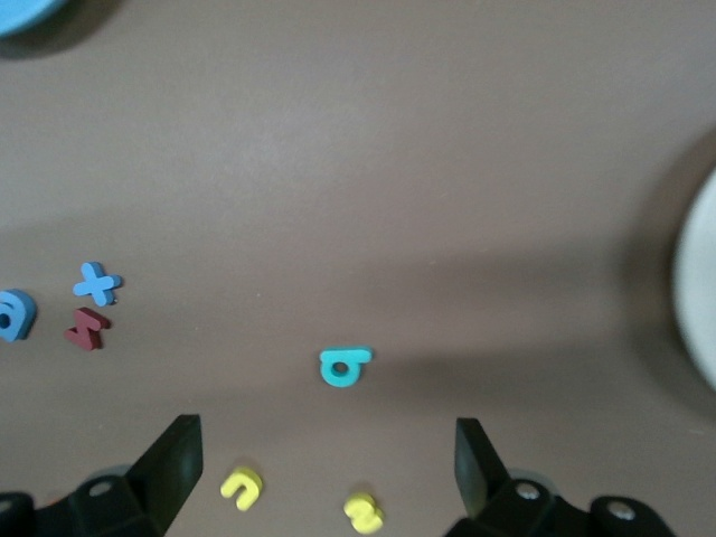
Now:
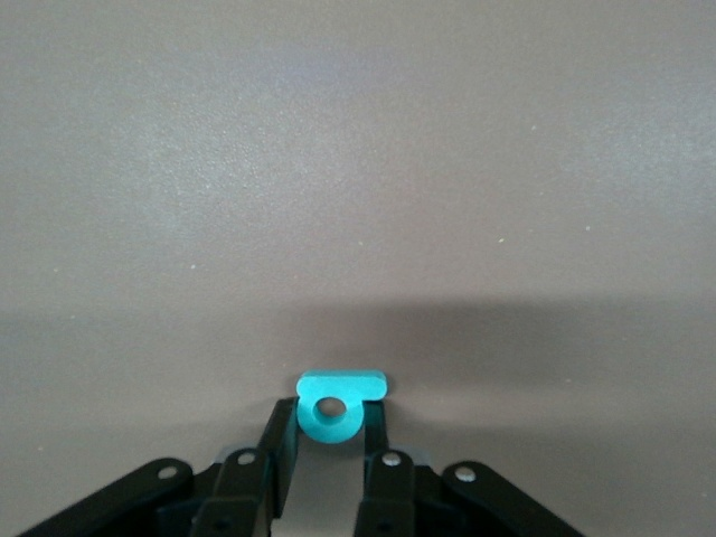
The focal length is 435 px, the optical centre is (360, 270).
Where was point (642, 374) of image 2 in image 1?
[524, 331]
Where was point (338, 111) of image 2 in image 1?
[328, 198]
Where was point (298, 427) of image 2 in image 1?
[322, 379]
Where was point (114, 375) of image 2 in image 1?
[223, 359]
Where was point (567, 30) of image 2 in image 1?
[458, 133]
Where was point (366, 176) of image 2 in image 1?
[348, 234]
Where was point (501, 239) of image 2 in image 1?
[431, 262]
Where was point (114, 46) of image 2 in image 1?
[196, 176]
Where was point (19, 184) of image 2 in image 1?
[156, 259]
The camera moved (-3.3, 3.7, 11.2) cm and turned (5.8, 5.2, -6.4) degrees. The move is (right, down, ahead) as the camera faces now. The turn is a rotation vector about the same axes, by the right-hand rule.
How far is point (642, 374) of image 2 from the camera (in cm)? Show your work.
Same point in image 1: (524, 331)
Lens distortion: small
Without the rotation = (524, 331) rotated by (-5.8, -5.2, 6.4) degrees = (473, 390)
Disparity in x = 473 − 642 = -169 px
Pixels from centre = 473 − 360 = 113 px
Depth = (focal length × move right − pixels from centre × move ahead) / disparity = (435 × (-3.3) − 113 × 11.2) / (-169) = (-1435.5 − 1265.6) / (-169) = -2701.1 / (-169) = 16.0 cm
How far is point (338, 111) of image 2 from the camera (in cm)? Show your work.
Same point in image 1: (328, 198)
Lens distortion: small
Without the rotation = (328, 198) rotated by (-5.8, -5.2, 6.4) degrees = (294, 237)
Disparity in y = 237 − 111 = 126 px
Pixels from centre = 237 − 270 = -33 px
Depth = (focal length × move down − pixels from centre × move ahead) / disparity = (435 × 3.7 − (-33) × 11.2) / 126 = (1609.5 − (-369.6)) / 126 = 1979.1 / 126 = 15.7 cm
